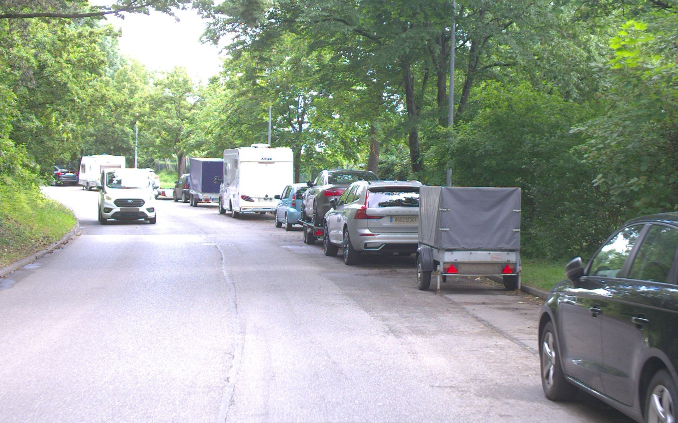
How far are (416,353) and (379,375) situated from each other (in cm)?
141

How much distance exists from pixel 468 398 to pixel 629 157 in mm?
6422

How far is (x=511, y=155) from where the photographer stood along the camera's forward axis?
2331 centimetres

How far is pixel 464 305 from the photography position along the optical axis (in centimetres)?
1641

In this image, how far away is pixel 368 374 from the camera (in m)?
10.1

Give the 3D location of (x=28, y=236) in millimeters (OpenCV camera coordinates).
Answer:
(-6875, 643, 27011)

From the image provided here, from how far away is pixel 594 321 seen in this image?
762 centimetres

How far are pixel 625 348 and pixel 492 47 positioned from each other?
2266cm

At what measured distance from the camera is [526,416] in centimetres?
828

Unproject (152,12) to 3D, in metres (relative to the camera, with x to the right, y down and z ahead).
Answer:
(-4.72, -4.96, 31.00)

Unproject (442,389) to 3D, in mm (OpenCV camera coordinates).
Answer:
(823, 1411, 9428)

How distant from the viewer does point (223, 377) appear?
32.6 ft

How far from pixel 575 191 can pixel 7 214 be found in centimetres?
1381

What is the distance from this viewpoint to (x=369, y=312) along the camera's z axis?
14.9m

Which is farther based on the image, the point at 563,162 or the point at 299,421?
the point at 563,162

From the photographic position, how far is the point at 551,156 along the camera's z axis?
2461cm

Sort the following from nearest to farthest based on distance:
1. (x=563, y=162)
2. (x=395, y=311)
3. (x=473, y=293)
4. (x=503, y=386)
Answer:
(x=503, y=386) → (x=395, y=311) → (x=473, y=293) → (x=563, y=162)

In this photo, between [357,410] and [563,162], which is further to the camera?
[563,162]

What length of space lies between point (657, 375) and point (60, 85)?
1463 inches

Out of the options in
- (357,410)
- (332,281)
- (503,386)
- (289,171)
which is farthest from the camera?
(289,171)

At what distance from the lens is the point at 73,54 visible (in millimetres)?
42220

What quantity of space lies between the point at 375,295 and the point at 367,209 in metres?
5.54

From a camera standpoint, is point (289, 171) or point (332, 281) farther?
point (289, 171)
